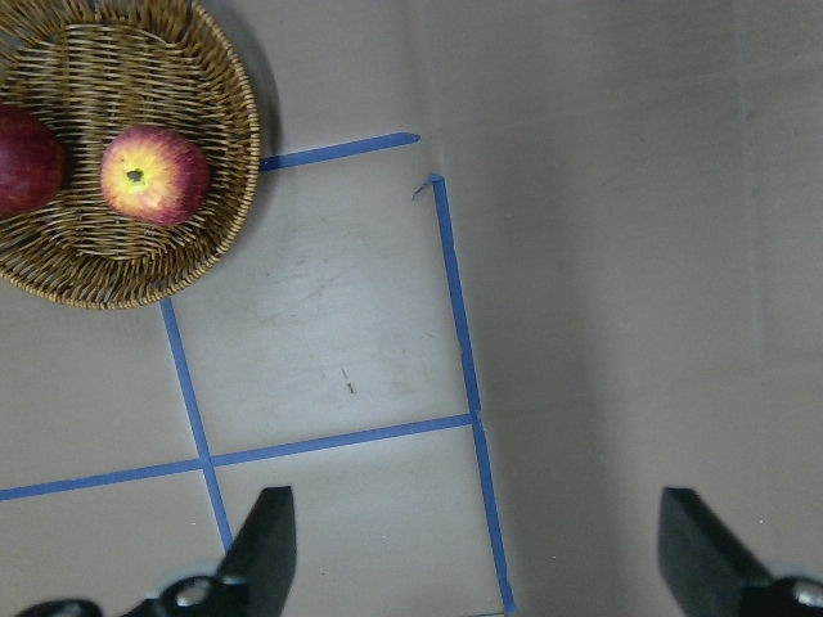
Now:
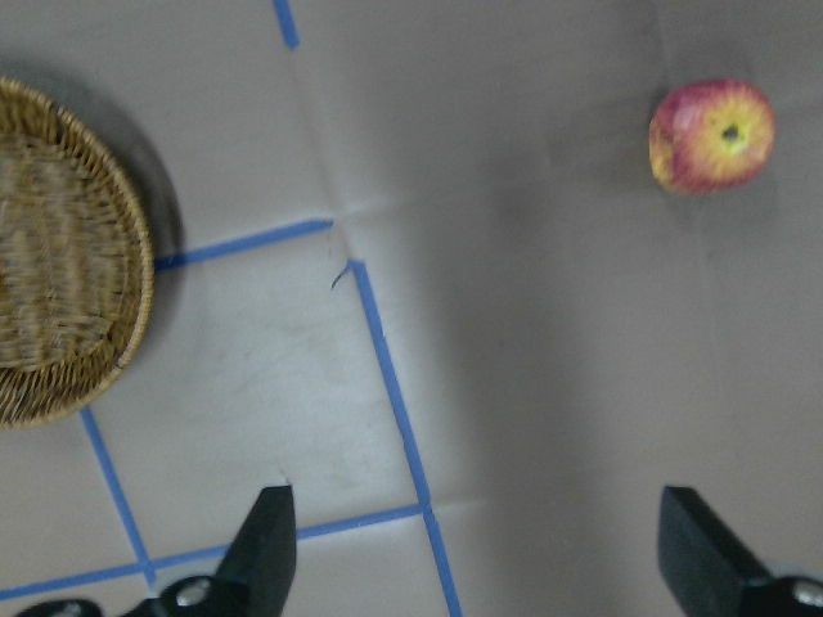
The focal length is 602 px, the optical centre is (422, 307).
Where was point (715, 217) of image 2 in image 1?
[766, 158]
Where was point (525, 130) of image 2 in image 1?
[601, 65]
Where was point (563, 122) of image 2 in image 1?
[636, 60]
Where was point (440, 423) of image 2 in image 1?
[499, 336]
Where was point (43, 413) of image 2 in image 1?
[136, 297]
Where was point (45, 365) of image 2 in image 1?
[136, 256]
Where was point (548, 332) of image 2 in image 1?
[607, 255]
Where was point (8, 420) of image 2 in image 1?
[102, 303]
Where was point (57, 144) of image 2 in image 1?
[176, 42]
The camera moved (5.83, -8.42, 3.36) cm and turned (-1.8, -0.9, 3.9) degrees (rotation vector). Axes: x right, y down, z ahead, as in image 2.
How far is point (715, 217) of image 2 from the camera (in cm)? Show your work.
Match in image 1: (766, 158)
Lens distortion: small
Corrected for the turn = (766, 158) rotated by (1.8, 0.9, -3.9) degrees = (770, 112)
Disparity in y = 112 - 217 = -105 px
Pixels from centre = 112 - 307 = -195 px
Depth = (focal length * move down - pixels from centre * move ahead) / disparity = (602 * (-8.42) - (-195) * 3.36) / (-105) = (-5068.84 - (-655.2)) / (-105) = -4413.64 / (-105) = 42.0 cm
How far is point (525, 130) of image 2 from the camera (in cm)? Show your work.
Match in image 1: (601, 65)
Lens distortion: small
Corrected for the turn = (601, 65) rotated by (1.8, 0.9, -3.9) degrees = (596, 29)
Disparity in y = 29 - 130 = -101 px
Pixels from centre = 29 - 307 = -278 px
Depth = (focal length * move down - pixels from centre * move ahead) / disparity = (602 * (-8.42) - (-278) * 3.36) / (-101) = (-5068.84 - (-934.08)) / (-101) = -4134.76 / (-101) = 40.9 cm
